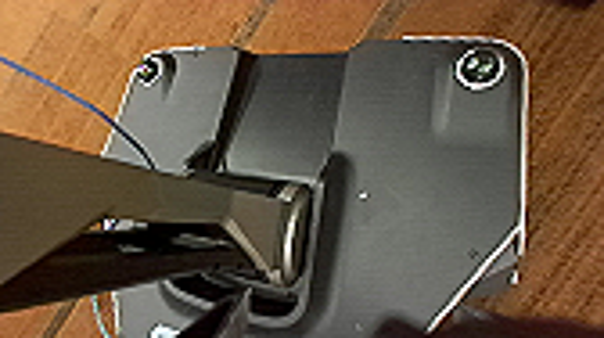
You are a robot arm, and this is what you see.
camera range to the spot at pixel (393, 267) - 0.384 metres
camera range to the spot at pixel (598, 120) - 0.578 metres
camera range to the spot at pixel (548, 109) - 0.607 metres
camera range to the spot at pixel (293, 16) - 0.848 metres
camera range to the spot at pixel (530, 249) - 0.584 metres
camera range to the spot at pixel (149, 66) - 0.596 metres
